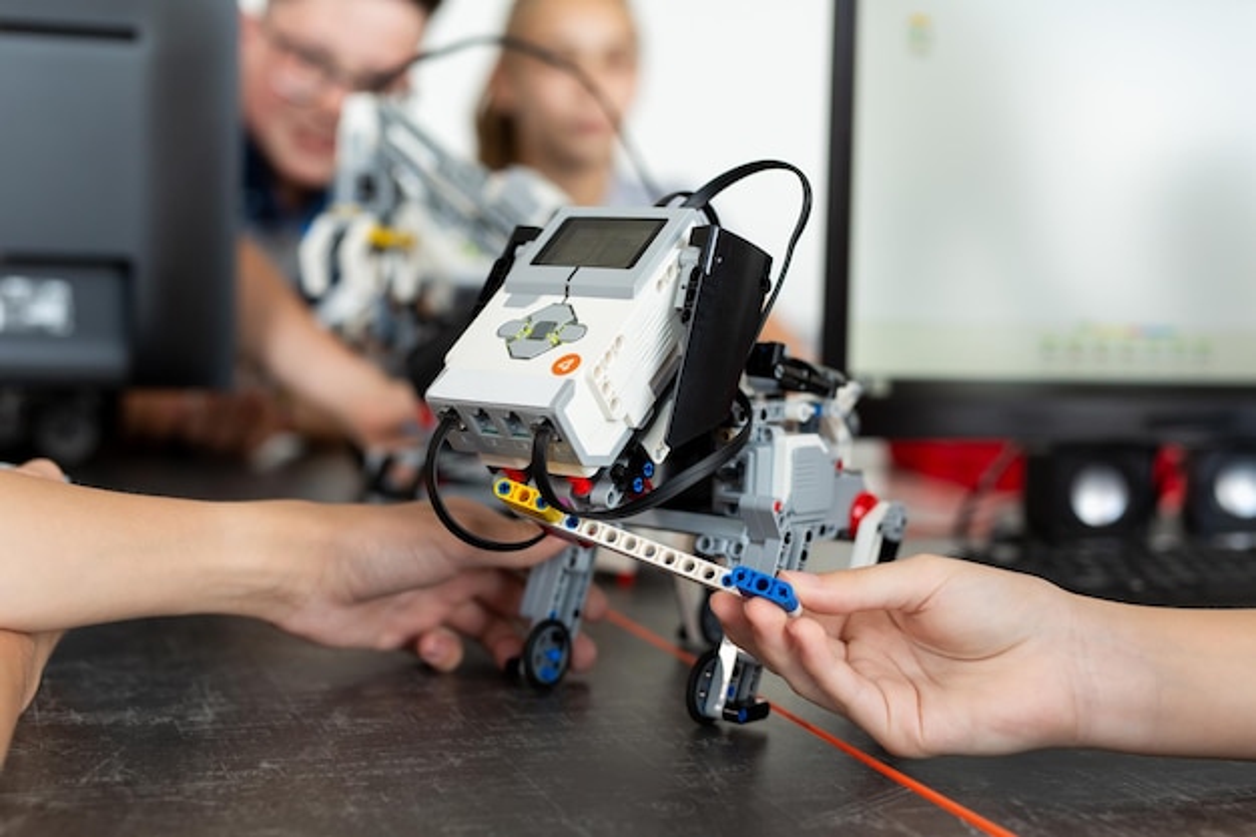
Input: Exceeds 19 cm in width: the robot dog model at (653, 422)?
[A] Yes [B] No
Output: B
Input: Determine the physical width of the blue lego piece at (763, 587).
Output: 0.9 cm.
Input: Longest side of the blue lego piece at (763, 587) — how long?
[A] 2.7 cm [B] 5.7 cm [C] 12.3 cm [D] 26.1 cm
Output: A
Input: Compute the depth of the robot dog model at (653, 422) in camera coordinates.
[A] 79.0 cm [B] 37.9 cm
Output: A
